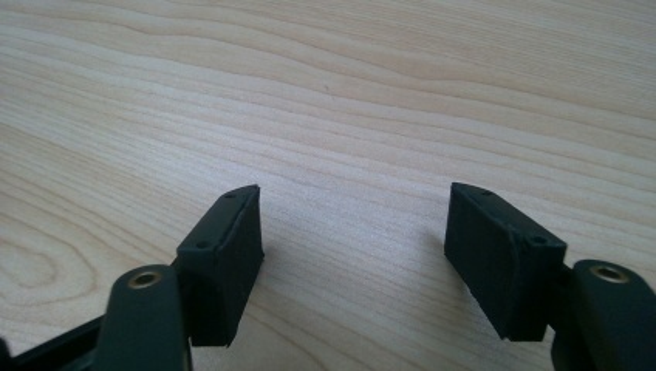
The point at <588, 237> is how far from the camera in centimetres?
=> 11.3 centimeters
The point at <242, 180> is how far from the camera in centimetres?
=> 12.2 centimeters
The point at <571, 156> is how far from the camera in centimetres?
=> 12.9 centimeters
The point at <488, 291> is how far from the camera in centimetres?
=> 7.5 centimeters
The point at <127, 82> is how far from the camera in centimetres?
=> 14.7 centimeters
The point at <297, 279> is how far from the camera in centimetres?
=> 10.4 centimeters
